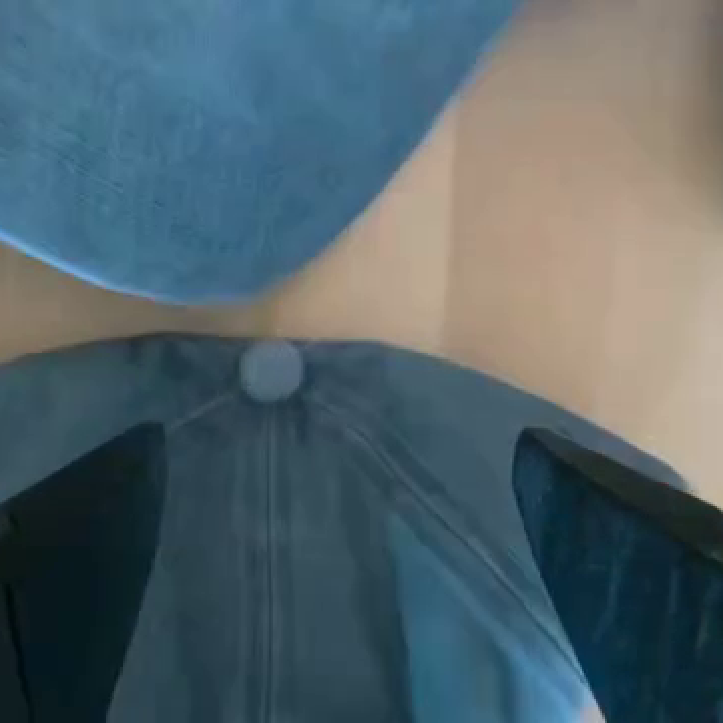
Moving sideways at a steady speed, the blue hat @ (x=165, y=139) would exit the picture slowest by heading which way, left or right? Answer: right
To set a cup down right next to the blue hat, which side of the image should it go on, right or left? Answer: left
